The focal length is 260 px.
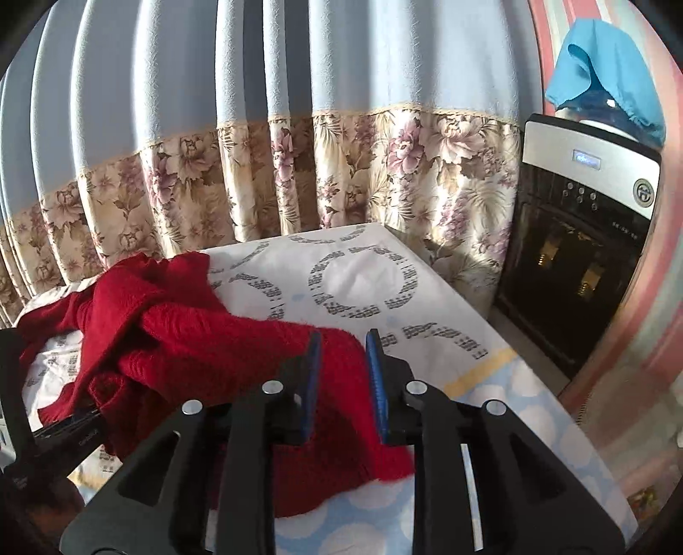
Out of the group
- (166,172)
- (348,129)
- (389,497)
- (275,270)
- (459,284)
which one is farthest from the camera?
(459,284)

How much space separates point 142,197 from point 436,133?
766 mm

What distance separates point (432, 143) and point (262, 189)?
40.8 cm

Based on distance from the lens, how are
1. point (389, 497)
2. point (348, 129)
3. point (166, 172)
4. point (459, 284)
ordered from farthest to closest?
1. point (459, 284)
2. point (348, 129)
3. point (166, 172)
4. point (389, 497)

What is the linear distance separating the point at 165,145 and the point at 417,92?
1.837ft

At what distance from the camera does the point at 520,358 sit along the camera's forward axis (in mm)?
232

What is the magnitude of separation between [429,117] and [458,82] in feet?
0.40

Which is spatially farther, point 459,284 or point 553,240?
point 459,284

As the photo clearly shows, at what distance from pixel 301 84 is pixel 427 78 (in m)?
0.28

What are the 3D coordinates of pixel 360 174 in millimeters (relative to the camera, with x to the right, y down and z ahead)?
(47, -258, 650)

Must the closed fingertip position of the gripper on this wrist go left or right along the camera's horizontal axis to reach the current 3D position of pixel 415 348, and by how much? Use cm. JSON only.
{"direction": "right", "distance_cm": 7.6}

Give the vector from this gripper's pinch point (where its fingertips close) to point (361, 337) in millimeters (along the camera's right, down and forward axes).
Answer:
(20, 33, 151)

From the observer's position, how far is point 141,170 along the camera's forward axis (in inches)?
20.02

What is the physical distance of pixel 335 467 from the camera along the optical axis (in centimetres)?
14.8

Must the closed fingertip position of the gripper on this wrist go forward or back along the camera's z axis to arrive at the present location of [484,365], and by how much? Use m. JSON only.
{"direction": "forward", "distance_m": 0.104}

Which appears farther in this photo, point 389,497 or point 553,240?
point 553,240

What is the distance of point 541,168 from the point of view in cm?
42.8

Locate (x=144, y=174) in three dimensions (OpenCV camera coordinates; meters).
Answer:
(-0.486, -0.244, 0.477)

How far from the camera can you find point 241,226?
1.916 feet

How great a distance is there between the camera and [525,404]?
0.602 feet

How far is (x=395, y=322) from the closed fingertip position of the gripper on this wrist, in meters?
0.18

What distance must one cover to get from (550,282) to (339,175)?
0.59 m

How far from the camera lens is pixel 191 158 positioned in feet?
1.77

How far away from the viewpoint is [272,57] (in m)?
0.41

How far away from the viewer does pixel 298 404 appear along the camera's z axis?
71 mm

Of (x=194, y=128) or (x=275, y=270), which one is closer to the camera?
(x=275, y=270)

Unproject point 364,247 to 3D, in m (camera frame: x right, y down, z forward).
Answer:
(0.039, -0.046, 0.455)
